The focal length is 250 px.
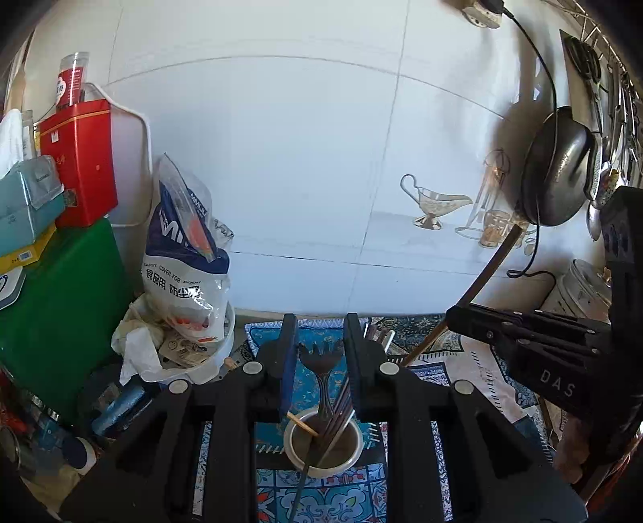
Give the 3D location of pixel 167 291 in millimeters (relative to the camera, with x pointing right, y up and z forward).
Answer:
(-195, -40, 266)

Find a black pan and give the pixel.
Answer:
(558, 169)

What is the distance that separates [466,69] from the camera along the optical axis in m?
0.222

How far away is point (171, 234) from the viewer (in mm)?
220

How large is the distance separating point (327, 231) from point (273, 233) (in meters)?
0.080

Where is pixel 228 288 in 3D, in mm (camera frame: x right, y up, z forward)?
(-126, -39, 312)

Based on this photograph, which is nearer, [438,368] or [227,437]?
[227,437]

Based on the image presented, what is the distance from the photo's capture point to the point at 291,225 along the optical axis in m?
0.357

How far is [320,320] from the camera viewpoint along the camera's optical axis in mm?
441

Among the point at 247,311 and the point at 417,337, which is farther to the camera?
the point at 417,337

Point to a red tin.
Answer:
(80,160)

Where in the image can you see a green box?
[52,314]

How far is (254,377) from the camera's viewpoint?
0.074m

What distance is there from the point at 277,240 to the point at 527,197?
1.358ft

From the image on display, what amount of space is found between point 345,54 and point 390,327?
1.519 feet

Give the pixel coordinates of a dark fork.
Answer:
(321, 357)

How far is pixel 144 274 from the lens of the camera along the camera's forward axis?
0.276m

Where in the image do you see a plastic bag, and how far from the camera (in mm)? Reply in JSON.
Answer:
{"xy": [185, 257], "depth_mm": 247}

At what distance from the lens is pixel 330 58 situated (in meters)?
0.228

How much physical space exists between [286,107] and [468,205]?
12.17 inches

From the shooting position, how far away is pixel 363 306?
454 millimetres

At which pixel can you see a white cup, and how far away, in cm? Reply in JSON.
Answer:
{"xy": [323, 447], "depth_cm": 24.7}

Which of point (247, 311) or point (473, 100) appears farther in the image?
point (247, 311)
